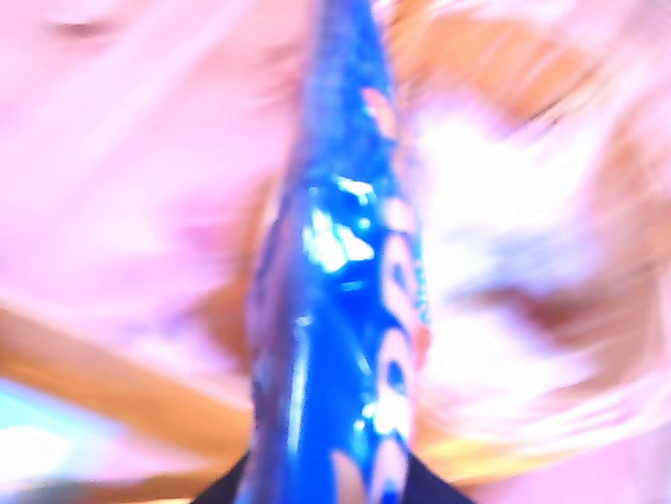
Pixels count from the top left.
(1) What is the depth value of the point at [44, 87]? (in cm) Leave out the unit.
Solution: 33.2
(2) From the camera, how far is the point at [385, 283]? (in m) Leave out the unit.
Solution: 0.086
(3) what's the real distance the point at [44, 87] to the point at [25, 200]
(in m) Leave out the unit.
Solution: 0.070
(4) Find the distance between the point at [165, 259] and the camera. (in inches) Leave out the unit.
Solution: 12.5
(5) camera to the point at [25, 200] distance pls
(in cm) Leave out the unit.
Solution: 30.1
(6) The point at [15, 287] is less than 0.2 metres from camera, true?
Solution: nope
